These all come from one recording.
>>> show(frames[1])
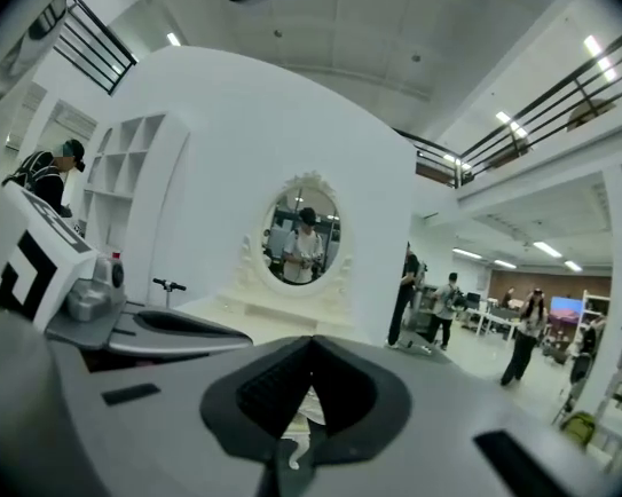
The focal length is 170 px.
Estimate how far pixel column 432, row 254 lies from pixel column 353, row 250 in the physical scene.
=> approx. 152.5 in
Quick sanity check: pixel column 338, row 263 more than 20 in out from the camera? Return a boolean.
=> true
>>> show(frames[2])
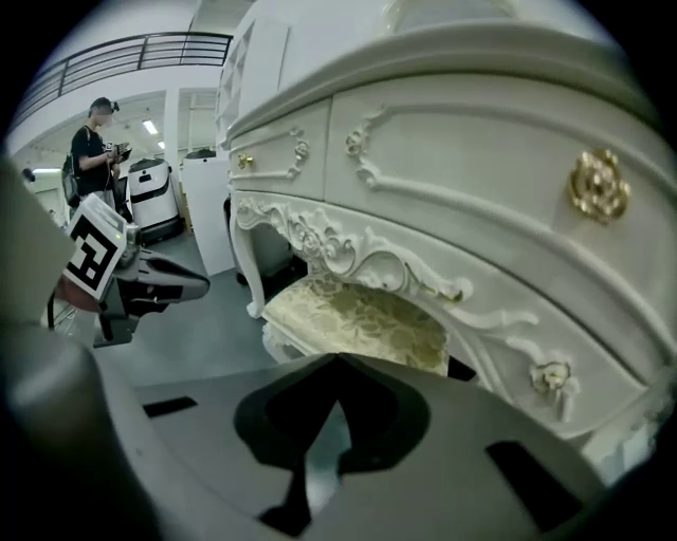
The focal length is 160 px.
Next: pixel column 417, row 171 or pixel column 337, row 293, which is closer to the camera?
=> pixel column 417, row 171
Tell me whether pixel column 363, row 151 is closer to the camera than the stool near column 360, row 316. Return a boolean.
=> true
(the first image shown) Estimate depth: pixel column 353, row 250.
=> approx. 37.2 in
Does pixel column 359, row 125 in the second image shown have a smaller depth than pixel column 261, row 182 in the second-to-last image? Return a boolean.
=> true
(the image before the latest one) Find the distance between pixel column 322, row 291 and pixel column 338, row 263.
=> approx. 6.8 in
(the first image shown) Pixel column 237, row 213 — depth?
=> approx. 37.8 in
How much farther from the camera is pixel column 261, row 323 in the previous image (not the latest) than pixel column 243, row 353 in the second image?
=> 9.0 in
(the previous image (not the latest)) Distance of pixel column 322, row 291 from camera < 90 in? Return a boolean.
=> true
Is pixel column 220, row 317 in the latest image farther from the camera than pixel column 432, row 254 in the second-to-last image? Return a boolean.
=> false
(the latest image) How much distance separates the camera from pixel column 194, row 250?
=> approx. 44.9 in
